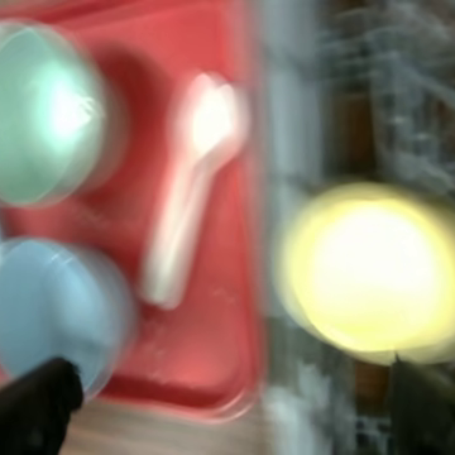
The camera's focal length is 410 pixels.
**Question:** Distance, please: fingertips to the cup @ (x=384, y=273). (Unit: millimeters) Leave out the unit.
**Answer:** 69

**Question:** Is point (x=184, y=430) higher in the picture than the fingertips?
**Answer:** no

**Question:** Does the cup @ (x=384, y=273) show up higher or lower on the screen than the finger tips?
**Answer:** higher

